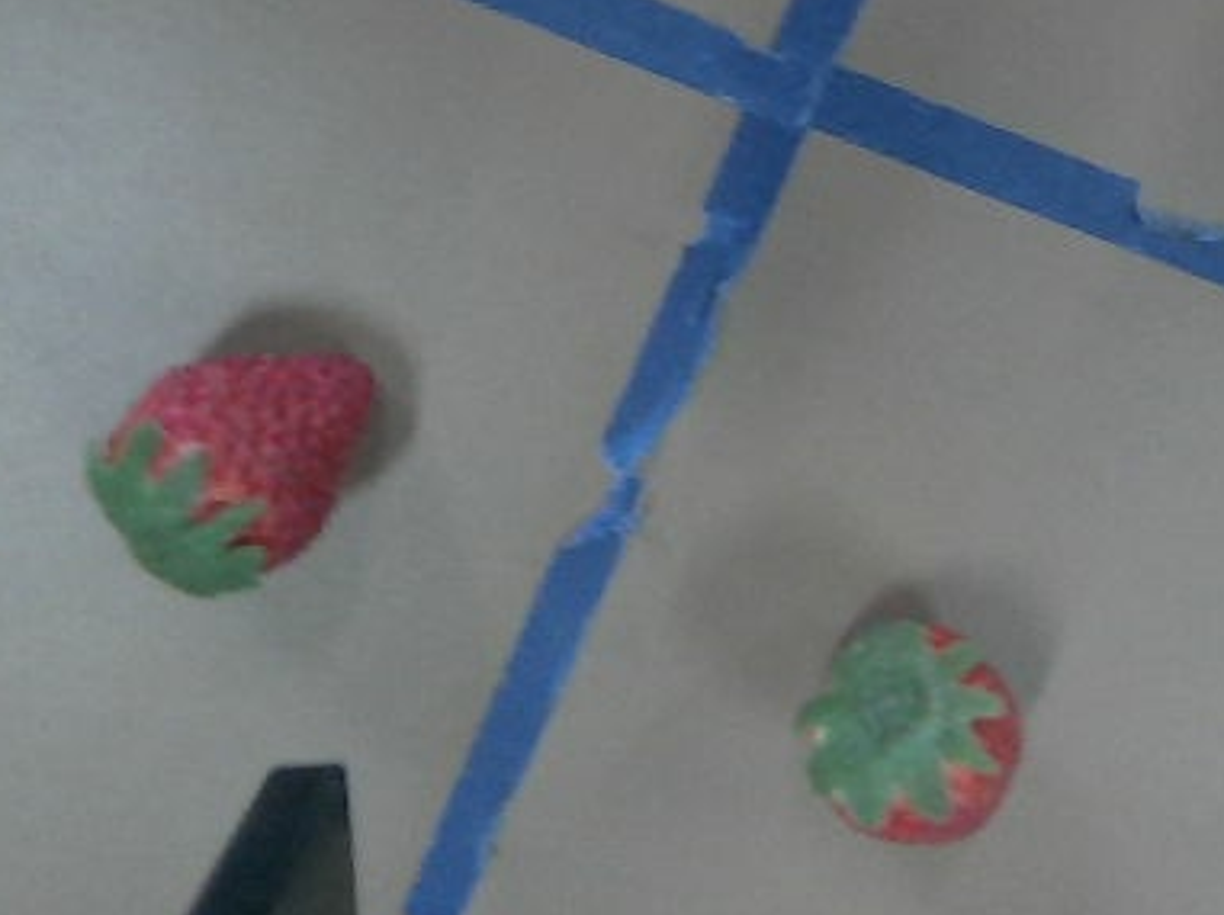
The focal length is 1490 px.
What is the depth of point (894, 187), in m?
0.215
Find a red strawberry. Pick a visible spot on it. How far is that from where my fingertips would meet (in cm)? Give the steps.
Where the fingertips would meet: at (795, 792), depth ≈ 16.0 cm
Red strawberry: at (216, 476), depth ≈ 19.3 cm
Ahead = object depth − fingertip depth = 19.3 − 16.0 = 3.3 cm
Right of the fingertips ≈ -7.2 cm
Down from the fingertips ≈ -2.9 cm
Total distance = √(ahead² + right² + down²) = √(3.3² + (-7.2)² + (-2.9)²) = 8.4 cm
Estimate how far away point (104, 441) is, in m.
0.201
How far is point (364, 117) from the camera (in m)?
0.209
